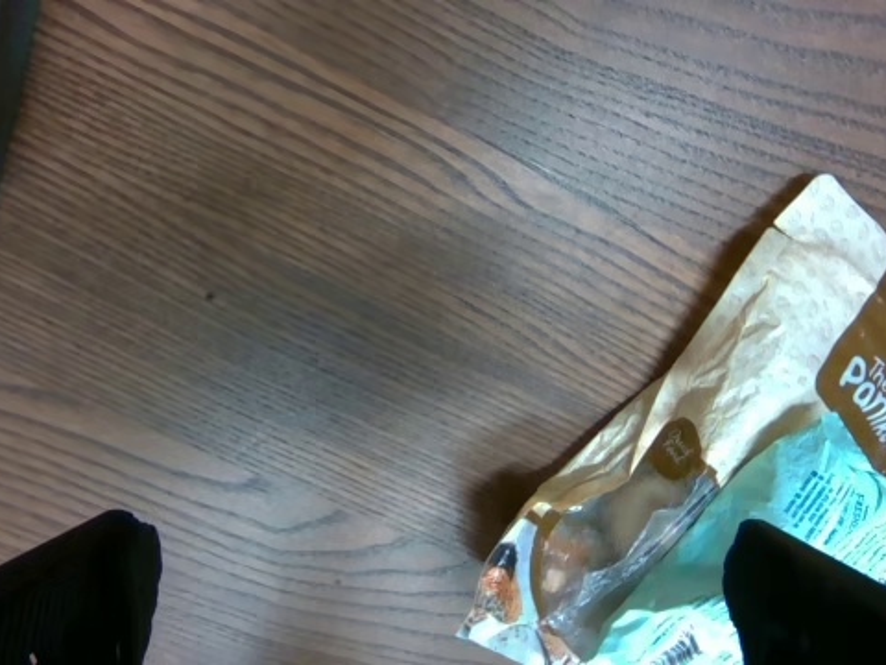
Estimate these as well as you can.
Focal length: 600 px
After a 20cm push forward along its pointing axis, is the end effector still shy of the teal packet at (809, 488)?
Options: No | Yes
No
Should the end effector go left or right so it's aligned with the teal packet at (809, 488)?
Options: left | right
right
